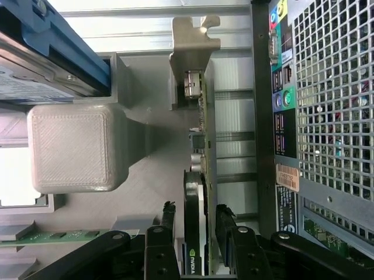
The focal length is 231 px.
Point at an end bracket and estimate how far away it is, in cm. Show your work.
Position in the image: (192, 41)
Opposite edges: (173, 50), (219, 49)
Size in the image = sqrt((219 - 173)**2 + (50 - 49)**2) = 46 px
True size ~ 1.9 cm
Depth = focal length * true size / size in the image = 231 * 1.9 / 46 = 9.5 cm
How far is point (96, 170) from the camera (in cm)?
7.0
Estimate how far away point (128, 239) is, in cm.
9.6
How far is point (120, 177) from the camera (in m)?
0.07
